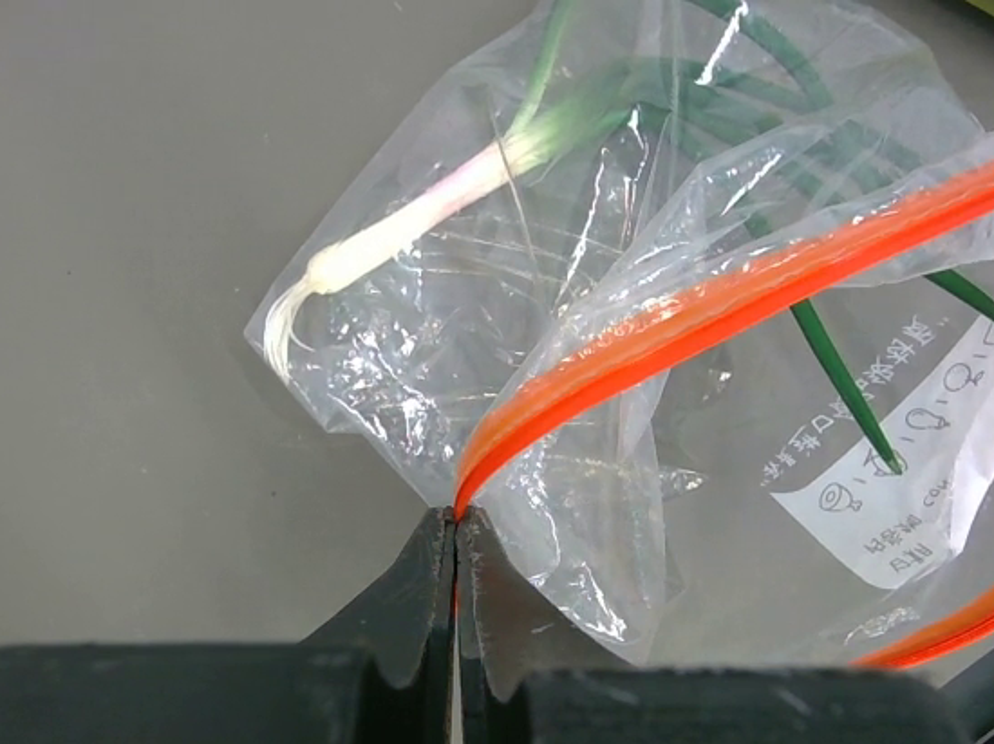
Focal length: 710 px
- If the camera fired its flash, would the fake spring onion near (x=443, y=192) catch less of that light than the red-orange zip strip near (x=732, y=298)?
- Yes
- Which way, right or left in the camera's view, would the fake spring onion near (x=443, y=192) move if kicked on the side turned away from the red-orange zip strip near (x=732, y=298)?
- Right
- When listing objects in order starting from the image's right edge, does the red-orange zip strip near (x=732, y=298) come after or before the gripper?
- Before
